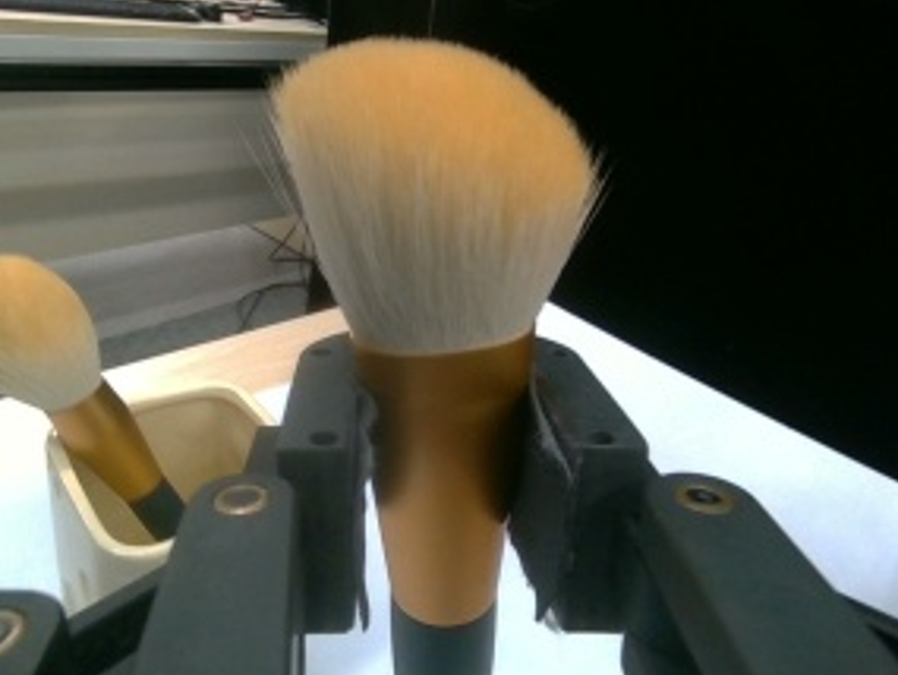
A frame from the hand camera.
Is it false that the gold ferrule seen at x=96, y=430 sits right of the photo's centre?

yes

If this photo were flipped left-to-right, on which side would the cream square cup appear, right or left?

right

